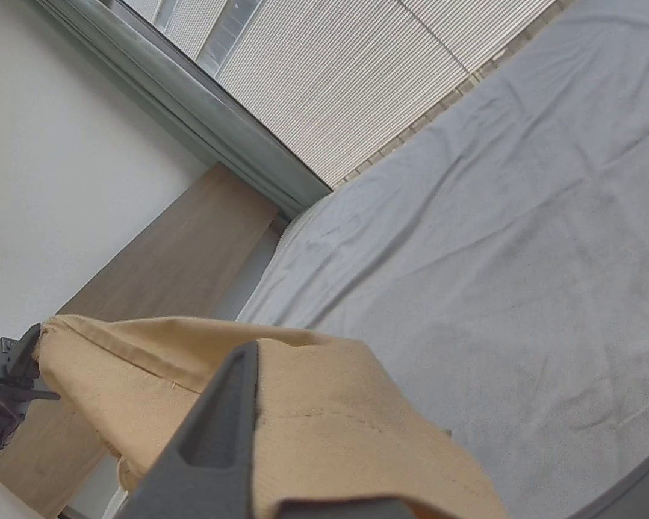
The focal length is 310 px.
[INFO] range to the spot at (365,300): 647 mm.
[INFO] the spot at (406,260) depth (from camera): 625 mm.
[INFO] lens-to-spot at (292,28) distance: 1006 mm.
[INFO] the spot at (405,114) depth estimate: 1137 mm.
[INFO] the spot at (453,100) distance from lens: 1046 mm.
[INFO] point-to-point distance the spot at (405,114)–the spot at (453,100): 192 mm.
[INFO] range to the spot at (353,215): 1002 mm.
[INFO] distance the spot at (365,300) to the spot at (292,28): 1054 mm.
